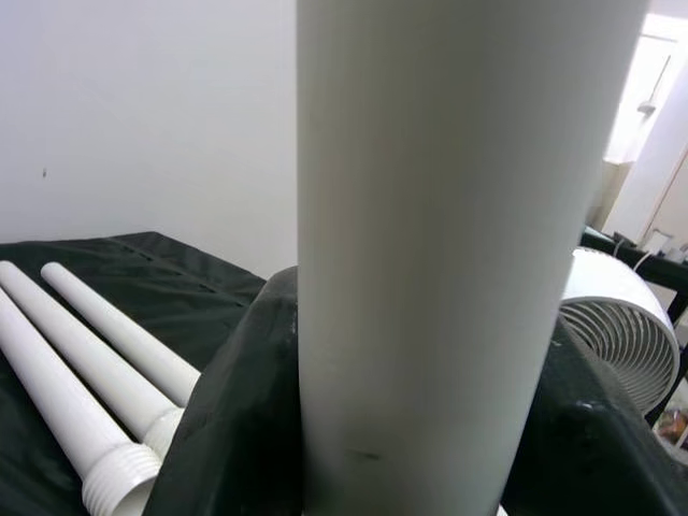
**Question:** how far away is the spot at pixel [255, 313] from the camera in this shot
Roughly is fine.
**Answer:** It's about 72 millimetres away.

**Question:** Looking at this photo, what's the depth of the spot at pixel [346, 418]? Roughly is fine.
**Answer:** It's about 54 millimetres away.

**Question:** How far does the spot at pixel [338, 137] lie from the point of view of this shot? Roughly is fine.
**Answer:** I'd say 50 millimetres.

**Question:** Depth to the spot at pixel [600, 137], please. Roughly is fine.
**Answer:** Somewhere near 50 millimetres.

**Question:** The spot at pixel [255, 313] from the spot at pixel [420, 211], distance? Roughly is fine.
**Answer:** About 35 millimetres.

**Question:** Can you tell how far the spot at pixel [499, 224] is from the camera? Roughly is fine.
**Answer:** Approximately 49 millimetres.

